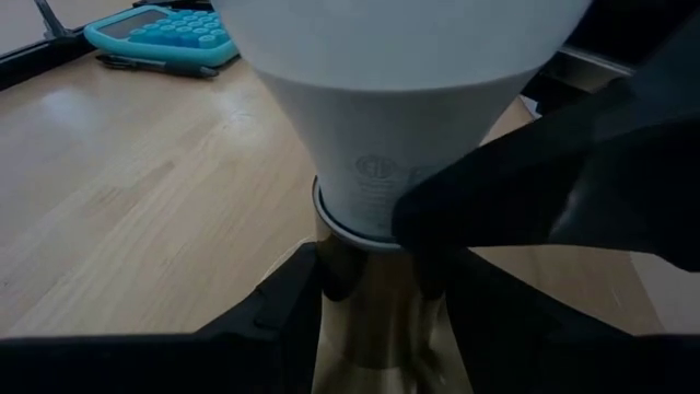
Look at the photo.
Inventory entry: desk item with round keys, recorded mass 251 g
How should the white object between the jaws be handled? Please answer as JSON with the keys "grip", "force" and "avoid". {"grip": "hold it steadily by the firm lower body", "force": "gentle", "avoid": "squeezing or knocking the rounded top"}
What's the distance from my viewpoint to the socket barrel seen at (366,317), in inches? 4
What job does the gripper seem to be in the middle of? It seems to be fitting a white light bulb into, or taking it out of, a brass-coloured socket.
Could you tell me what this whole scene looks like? Dark gripper jaws are close to a white light bulb that sits in a brass-coloured socket. They are above a light wood-grain surface. Further back lie a turquoise device with round keys, which looks like a calculator, and a dark pen.
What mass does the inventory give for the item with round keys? The inventory gives its mass as 251 g.
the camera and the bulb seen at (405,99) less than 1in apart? No.
